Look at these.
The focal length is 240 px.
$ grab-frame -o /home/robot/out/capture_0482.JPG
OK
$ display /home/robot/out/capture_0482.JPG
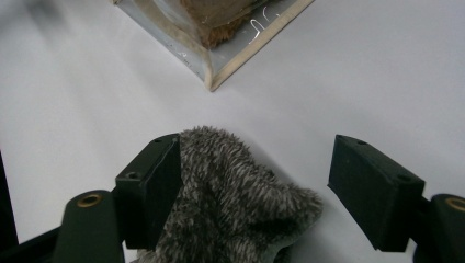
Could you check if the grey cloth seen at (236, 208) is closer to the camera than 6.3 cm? no
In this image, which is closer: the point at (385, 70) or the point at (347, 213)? the point at (347, 213)
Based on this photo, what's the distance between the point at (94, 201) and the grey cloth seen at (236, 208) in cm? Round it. ~9 cm
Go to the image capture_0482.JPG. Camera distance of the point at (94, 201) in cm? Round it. ~6 cm
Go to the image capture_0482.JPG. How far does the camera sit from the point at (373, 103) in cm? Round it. ~16 cm
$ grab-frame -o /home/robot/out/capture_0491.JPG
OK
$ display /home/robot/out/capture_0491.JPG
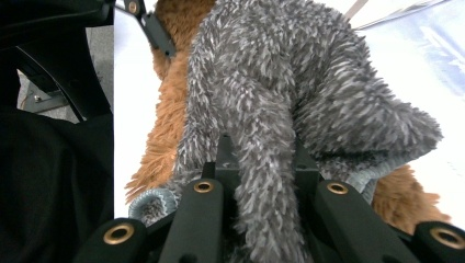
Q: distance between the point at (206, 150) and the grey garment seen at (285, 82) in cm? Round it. ~5 cm
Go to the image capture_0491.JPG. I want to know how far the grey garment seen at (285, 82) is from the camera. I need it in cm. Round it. ~9 cm
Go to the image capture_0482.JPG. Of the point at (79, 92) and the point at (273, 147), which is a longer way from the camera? the point at (79, 92)
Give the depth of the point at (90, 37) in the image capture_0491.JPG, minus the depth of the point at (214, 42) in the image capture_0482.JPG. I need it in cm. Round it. 125 cm
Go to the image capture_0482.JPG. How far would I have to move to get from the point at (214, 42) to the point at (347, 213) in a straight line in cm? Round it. ~18 cm
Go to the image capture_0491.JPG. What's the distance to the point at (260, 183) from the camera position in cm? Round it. ~7 cm
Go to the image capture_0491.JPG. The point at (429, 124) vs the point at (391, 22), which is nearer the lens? the point at (429, 124)
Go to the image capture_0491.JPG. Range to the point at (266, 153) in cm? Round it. ~7 cm
